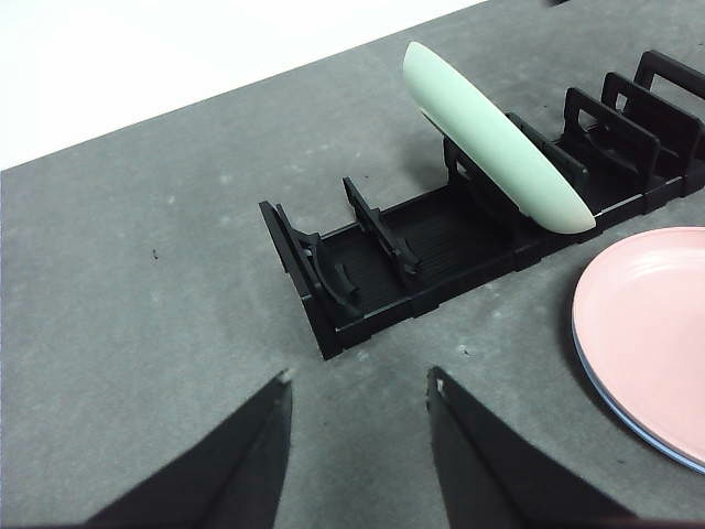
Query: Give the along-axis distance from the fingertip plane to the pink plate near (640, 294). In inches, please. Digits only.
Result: 9.7
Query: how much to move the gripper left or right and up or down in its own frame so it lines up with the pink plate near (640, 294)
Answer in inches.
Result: 8.4 to the right, 3.3 down
